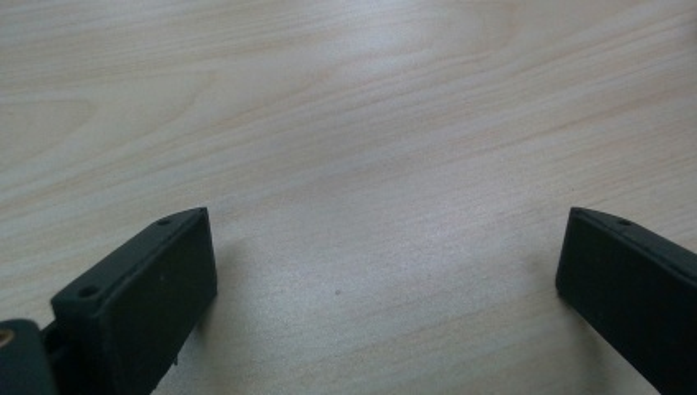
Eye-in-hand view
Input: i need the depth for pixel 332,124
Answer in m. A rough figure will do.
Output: I'd say 0.14 meters.
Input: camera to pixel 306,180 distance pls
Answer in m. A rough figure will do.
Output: The depth is 0.13 meters.
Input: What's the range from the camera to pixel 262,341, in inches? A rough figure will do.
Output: Depth: 4 inches.
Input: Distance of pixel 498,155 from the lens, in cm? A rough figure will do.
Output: Looks like 13 centimeters.
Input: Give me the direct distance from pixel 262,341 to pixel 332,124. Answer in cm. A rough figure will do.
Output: That's roughly 8 centimeters.
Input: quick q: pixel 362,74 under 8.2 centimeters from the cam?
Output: No
